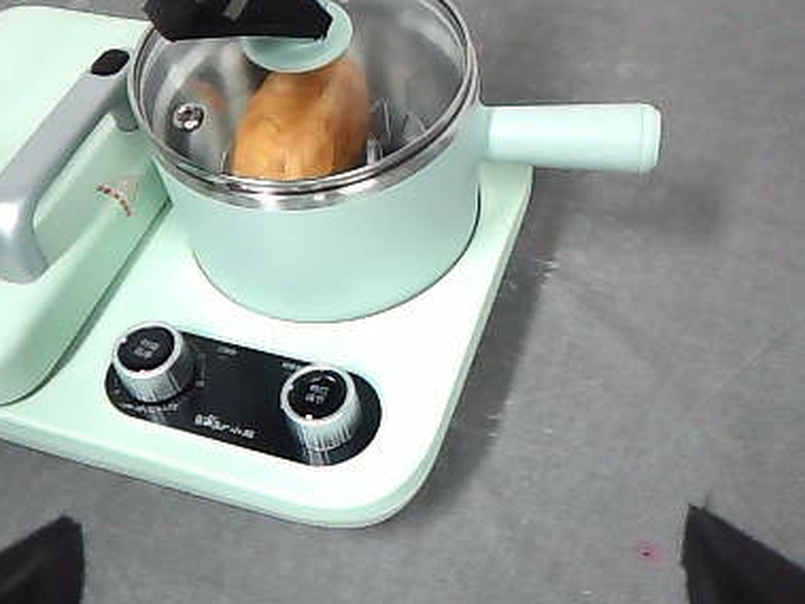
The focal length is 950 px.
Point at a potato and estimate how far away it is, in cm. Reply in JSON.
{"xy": [304, 122], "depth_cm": 43.0}
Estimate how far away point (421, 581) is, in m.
0.432
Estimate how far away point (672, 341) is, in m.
0.500
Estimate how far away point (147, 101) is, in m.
0.433
